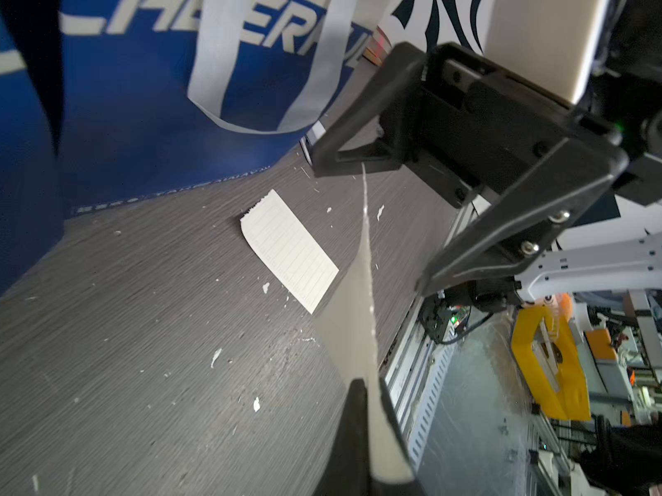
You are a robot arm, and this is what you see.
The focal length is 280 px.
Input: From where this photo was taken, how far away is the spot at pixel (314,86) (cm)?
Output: 21.2 cm.
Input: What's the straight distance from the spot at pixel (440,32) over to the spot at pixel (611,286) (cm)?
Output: 54.2 cm.
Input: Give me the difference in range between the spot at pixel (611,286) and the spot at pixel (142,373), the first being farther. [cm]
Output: 9.0 cm.
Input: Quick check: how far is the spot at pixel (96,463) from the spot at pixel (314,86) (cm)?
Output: 29.1 cm.
